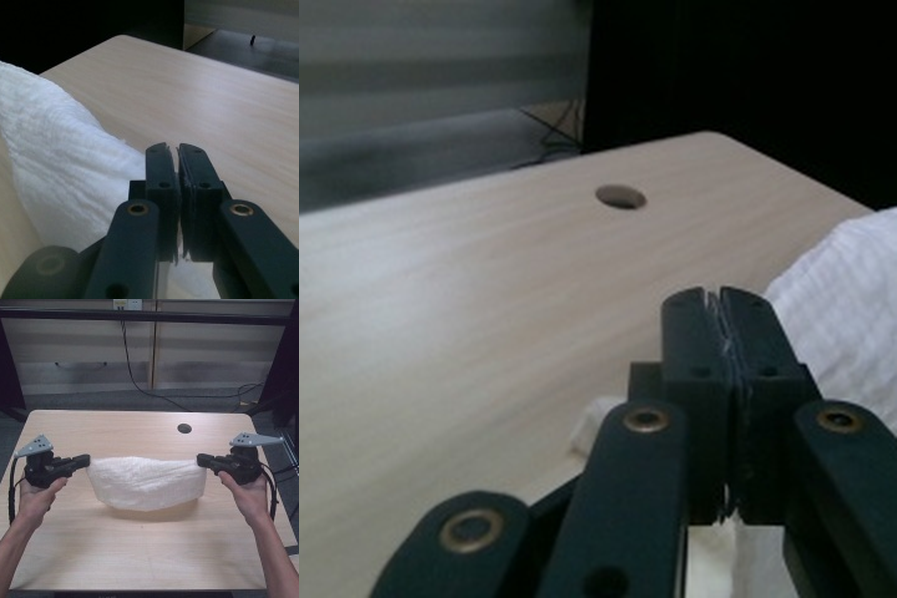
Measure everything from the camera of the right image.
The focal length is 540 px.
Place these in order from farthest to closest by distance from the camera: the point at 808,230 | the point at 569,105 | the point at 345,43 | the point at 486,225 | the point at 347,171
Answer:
the point at 569,105, the point at 347,171, the point at 345,43, the point at 808,230, the point at 486,225

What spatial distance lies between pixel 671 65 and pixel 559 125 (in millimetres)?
930

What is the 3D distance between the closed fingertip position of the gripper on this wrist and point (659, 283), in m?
0.305

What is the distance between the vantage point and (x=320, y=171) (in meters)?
1.737

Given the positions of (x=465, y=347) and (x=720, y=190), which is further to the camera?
(x=720, y=190)

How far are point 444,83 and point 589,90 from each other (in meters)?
0.406

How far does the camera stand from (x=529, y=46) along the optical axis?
1691mm

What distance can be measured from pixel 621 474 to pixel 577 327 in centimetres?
30.3

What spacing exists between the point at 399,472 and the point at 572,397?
0.314ft

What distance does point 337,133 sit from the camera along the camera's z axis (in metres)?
1.450

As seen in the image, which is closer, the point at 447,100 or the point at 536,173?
the point at 536,173

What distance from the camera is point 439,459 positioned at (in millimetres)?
275

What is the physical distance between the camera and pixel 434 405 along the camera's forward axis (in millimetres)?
300

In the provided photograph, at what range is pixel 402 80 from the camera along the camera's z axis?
1.483 m

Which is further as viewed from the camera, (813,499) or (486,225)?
(486,225)

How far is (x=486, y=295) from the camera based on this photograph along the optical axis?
37.8cm

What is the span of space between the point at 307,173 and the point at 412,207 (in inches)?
58.42

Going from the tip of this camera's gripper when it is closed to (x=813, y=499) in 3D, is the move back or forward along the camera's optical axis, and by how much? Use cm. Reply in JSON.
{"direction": "back", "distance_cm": 5.0}

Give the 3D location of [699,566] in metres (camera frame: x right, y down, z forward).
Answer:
(0.046, 0.122, 0.242)

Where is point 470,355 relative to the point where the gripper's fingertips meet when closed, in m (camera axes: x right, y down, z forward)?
(-0.098, 0.026, 0.220)

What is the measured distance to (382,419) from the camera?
0.289 m

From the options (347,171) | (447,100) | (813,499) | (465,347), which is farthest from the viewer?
(347,171)

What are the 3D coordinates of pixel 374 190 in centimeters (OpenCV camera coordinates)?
(-65.8, -32.4, 170.0)

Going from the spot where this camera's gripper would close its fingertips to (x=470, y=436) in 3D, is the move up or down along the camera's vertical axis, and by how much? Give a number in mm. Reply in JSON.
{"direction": "down", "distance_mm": 63}

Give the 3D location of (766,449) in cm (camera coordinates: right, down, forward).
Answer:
(2.4, 2.1, 7.5)

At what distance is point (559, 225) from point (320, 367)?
21.5 cm

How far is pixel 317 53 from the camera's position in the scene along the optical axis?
4.323ft
